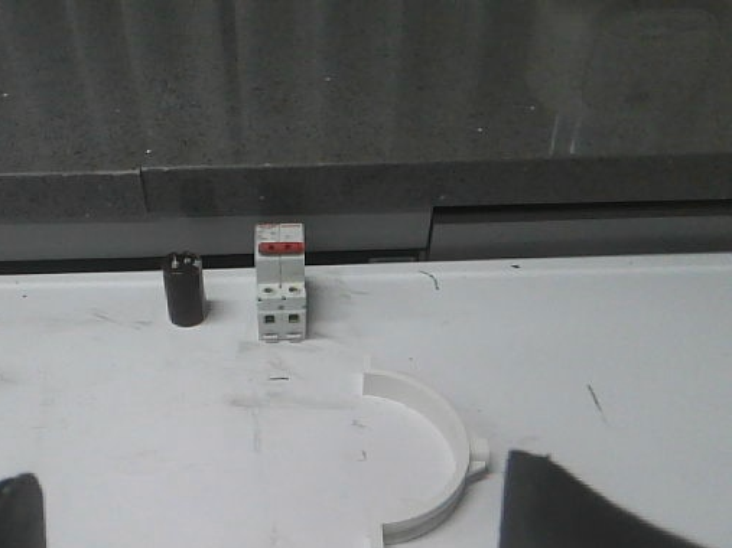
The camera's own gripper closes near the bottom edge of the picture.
**Is the gripper currently to the right of the dark cylinder, so that it must move left? Return a boolean.**
True

**How far should I advance the hand so its fingertips are level with the dark cylinder? Reply in plain English.**
The forward offset of the dark cylinder from the gripper's fingertips along the tool axis is 39.6cm.

